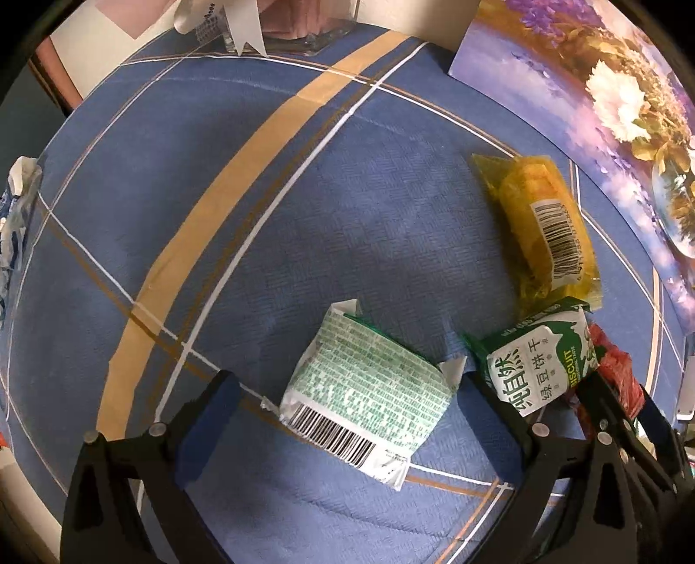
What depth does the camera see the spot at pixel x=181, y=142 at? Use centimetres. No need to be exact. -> 14 centimetres
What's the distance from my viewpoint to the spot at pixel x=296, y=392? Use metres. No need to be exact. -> 0.09 metres
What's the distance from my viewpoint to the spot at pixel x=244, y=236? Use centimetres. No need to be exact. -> 13 centimetres
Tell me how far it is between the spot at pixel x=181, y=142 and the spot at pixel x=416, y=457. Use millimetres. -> 246 millimetres
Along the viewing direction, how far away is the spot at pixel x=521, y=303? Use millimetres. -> 131 millimetres
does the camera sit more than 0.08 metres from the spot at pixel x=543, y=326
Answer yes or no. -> yes
